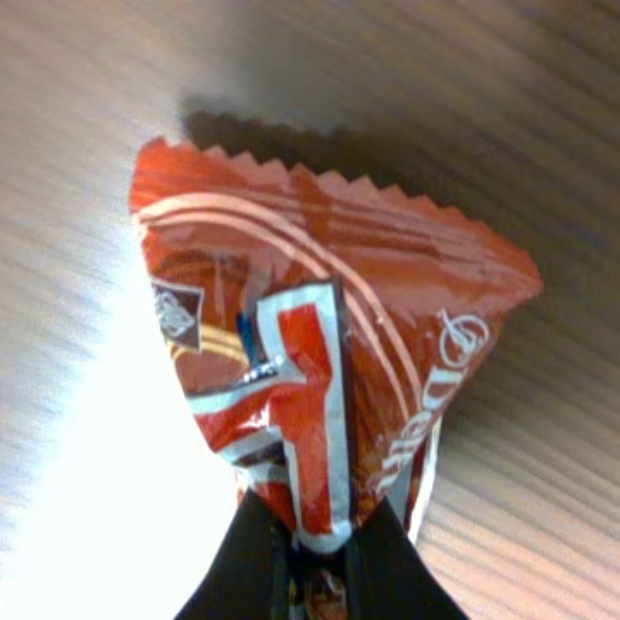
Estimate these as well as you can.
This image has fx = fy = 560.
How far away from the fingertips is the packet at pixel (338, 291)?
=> 43 millimetres.
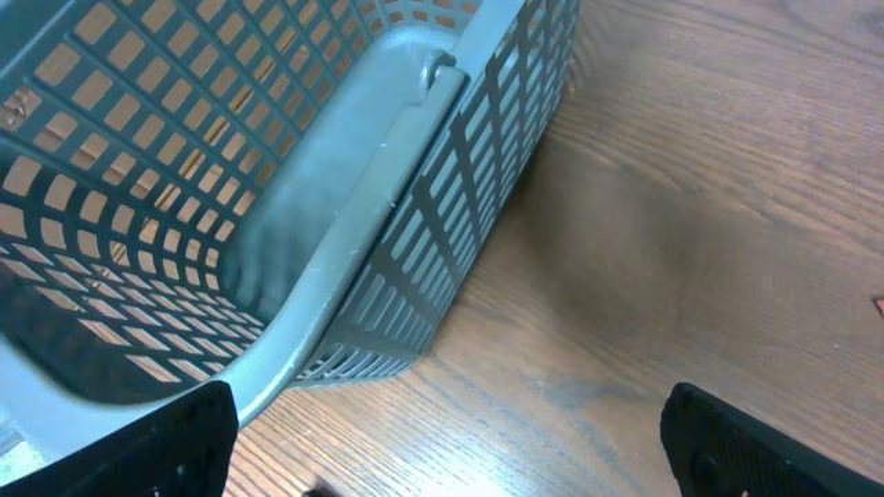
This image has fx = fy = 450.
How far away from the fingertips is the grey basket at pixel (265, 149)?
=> 410 millimetres.
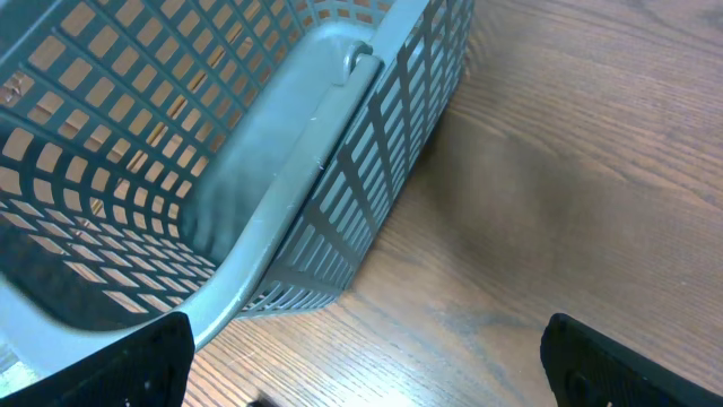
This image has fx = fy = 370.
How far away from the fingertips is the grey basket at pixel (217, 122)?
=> 411 millimetres.
